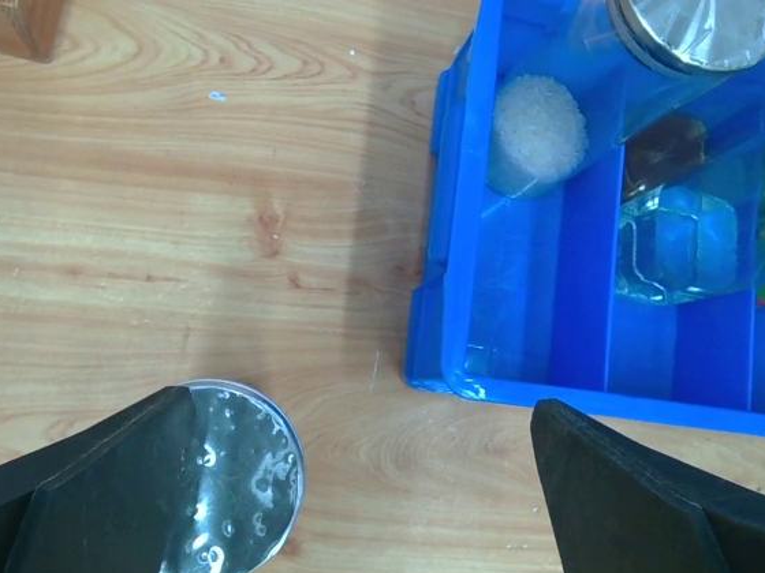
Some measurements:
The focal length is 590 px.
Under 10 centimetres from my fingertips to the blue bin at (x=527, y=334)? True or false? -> false
